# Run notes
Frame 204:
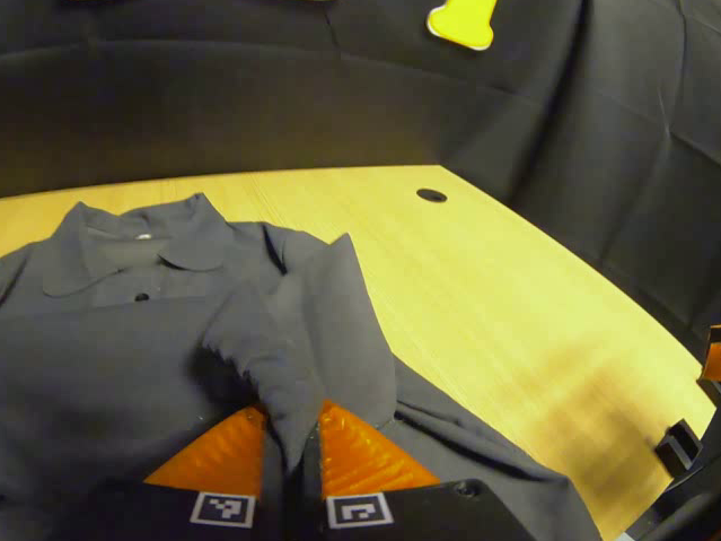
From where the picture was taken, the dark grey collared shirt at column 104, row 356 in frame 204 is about 19.5 cm away.
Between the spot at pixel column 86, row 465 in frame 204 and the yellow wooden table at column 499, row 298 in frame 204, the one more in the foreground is the spot at pixel column 86, row 465 in frame 204.
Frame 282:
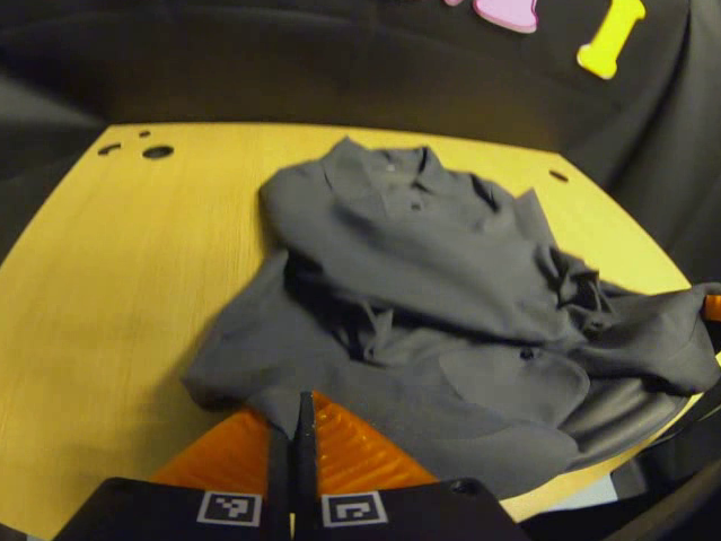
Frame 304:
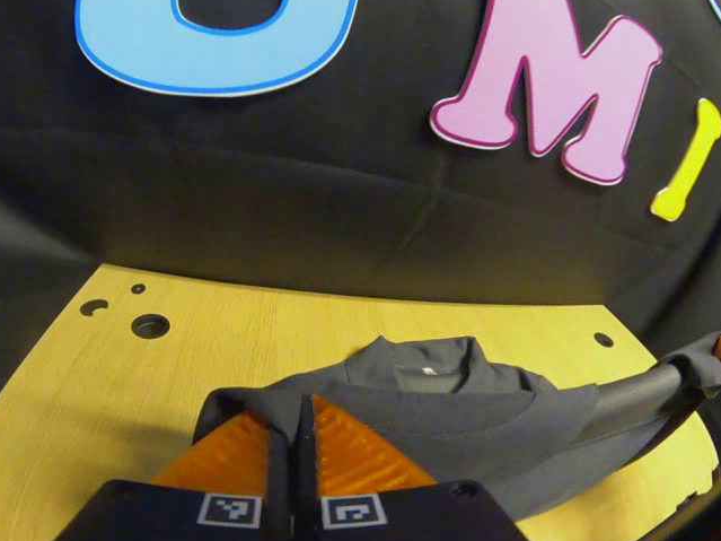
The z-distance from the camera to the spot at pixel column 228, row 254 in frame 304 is 48.7 cm.
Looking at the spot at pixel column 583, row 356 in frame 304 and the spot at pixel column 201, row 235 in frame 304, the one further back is the spot at pixel column 583, row 356 in frame 304.
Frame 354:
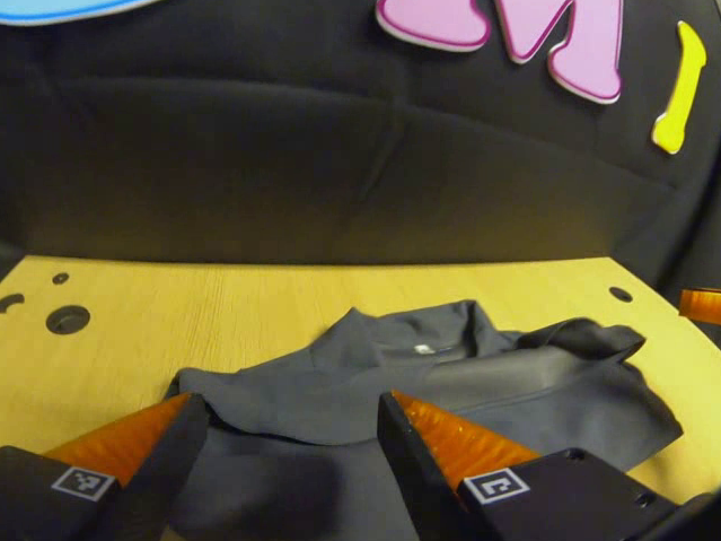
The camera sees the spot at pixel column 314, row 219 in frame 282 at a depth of 34.5 cm.
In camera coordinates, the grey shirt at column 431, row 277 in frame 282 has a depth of 31.4 cm.
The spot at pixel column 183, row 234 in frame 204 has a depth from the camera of 34.5 cm.
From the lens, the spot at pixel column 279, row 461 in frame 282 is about 9.2 cm away.
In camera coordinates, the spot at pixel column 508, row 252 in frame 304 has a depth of 53.3 cm.
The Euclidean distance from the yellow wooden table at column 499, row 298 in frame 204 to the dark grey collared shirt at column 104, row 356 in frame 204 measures 40.0 cm.
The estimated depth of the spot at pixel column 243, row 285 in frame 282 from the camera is 31.3 cm.
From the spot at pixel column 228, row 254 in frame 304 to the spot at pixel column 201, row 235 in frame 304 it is 5.4 cm.
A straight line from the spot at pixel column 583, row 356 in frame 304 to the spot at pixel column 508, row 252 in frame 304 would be 30.5 cm long.
